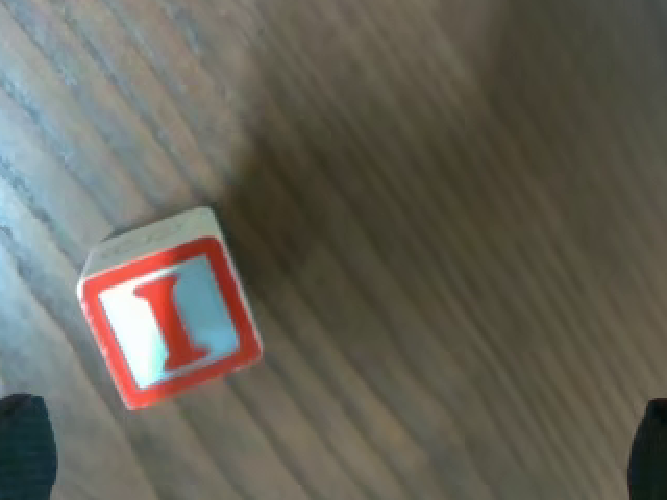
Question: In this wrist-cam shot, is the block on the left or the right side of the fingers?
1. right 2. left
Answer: 2.

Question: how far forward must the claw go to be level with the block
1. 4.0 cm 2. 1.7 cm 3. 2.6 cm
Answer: 1.

